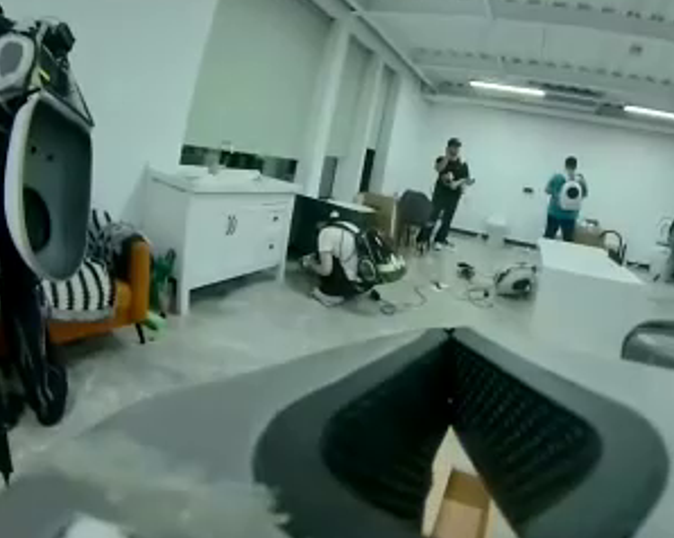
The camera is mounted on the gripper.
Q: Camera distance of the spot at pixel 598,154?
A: 12.2 ft.
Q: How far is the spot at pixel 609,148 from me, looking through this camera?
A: Around 11.8 ft.
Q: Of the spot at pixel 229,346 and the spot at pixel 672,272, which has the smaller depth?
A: the spot at pixel 229,346
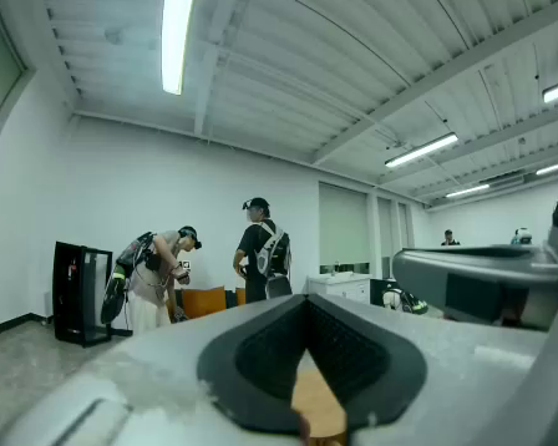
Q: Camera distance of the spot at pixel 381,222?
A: 13.4 ft.
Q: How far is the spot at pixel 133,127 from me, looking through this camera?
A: Around 6.7 ft.
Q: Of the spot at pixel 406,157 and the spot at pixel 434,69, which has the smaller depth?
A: the spot at pixel 434,69
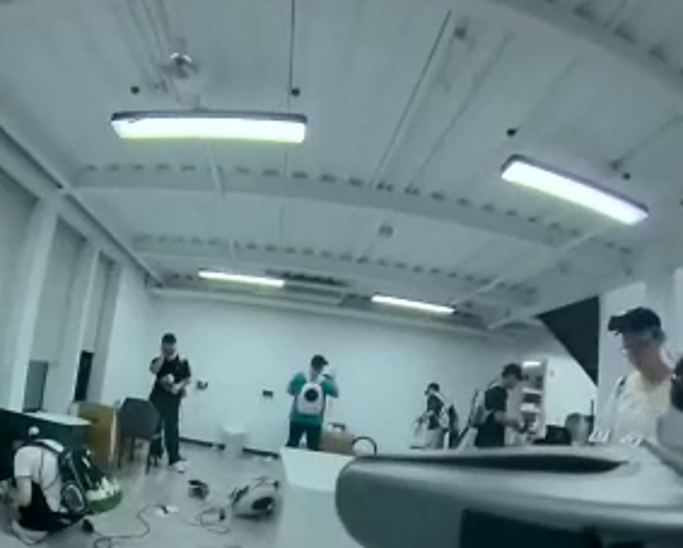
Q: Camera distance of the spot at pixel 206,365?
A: 15.0 ft.
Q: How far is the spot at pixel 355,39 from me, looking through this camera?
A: Around 6.1 ft.
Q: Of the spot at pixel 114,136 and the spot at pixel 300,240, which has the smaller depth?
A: the spot at pixel 114,136
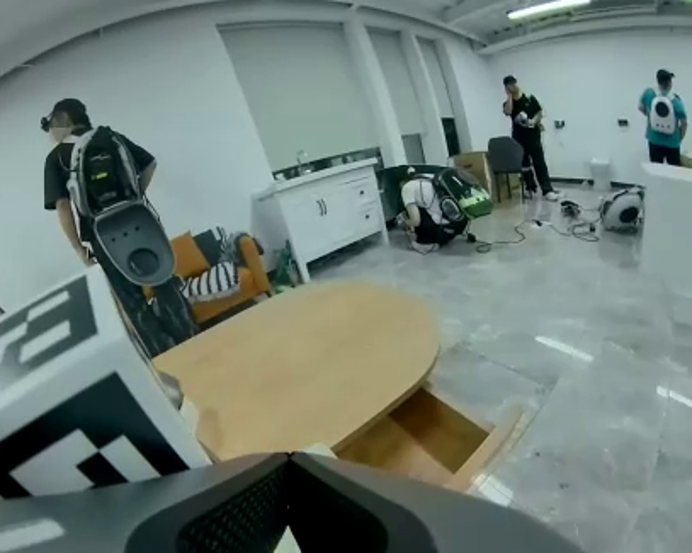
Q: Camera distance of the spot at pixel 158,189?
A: 5.4 ft.
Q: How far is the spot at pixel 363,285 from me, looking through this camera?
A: Around 2.0 ft.
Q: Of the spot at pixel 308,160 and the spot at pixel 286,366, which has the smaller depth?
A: the spot at pixel 286,366
